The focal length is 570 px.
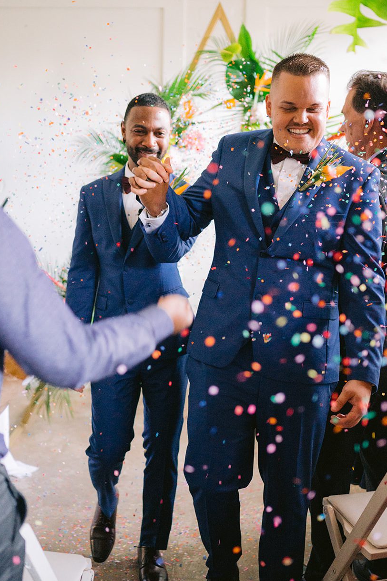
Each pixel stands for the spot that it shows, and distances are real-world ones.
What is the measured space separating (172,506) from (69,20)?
375cm

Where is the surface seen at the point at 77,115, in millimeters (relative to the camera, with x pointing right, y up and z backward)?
(-921, 1389, -4515)

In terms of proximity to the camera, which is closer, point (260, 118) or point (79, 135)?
point (260, 118)

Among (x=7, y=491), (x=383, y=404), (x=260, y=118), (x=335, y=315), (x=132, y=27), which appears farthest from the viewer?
(x=132, y=27)

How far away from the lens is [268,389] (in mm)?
1724

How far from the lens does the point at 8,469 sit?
2.90m

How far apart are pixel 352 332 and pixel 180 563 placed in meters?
1.27

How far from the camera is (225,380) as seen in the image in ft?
5.83

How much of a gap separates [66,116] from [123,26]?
81 cm

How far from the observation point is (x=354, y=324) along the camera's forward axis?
172 centimetres

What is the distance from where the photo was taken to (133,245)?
2116 mm

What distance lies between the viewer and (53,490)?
284 centimetres

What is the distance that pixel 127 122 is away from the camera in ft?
7.70

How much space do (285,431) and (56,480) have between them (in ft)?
5.45

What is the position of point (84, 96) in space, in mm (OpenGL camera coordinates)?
(-864, 1533, -4492)

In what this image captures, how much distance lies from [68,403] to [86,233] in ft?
5.78

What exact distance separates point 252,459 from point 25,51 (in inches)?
152

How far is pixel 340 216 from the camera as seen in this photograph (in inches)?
67.4

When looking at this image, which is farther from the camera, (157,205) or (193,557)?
(193,557)

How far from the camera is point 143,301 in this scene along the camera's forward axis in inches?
84.5

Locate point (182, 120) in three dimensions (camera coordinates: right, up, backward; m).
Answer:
(-0.08, 1.22, -4.11)

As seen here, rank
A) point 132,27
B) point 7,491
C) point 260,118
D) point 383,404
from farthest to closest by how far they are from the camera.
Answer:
point 132,27 → point 260,118 → point 383,404 → point 7,491
